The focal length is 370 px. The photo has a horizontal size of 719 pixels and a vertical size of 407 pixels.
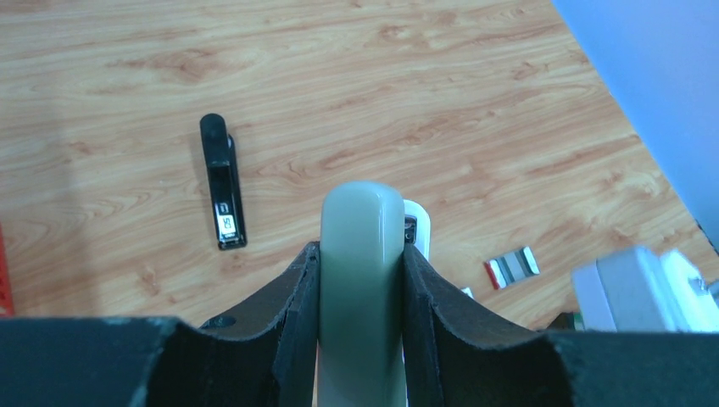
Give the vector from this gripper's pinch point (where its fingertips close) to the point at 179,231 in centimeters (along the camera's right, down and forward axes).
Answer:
(-21.1, 1.0, 26.5)

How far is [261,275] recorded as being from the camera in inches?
16.50

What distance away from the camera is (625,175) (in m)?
0.596

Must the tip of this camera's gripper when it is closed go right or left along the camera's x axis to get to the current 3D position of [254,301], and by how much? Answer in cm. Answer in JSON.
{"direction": "left", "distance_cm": 2.5}

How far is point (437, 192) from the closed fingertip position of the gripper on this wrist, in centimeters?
37.4

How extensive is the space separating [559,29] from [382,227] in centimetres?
74.8

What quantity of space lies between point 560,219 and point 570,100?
22.9 cm

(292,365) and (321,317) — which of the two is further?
(321,317)

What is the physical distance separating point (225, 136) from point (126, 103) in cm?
15.8

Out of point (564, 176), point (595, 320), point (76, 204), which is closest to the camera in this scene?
point (595, 320)

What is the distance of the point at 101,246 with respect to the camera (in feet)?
1.284

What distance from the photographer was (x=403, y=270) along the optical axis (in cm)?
12.8

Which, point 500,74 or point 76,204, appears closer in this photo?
point 76,204

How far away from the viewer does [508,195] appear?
0.531m

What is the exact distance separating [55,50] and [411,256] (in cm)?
56.3

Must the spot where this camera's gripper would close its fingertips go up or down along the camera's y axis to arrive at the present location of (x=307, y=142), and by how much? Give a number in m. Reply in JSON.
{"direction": "up", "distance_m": 0.103}

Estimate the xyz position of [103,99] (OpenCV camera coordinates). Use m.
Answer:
(-0.324, -0.132, 0.446)

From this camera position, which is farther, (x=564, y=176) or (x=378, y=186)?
(x=564, y=176)

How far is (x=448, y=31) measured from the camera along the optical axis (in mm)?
617

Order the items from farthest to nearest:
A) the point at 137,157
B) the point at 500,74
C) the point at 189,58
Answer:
the point at 500,74 → the point at 189,58 → the point at 137,157

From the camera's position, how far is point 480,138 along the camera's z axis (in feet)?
1.820

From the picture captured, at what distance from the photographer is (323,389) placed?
12.3 cm

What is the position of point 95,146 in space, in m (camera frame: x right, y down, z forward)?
(-0.318, -0.071, 0.425)

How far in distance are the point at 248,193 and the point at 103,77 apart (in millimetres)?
238

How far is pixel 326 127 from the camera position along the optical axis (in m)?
0.502

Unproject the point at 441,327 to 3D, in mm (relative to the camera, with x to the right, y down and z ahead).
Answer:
(15, 24, 73)

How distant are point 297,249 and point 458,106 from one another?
1.087 ft
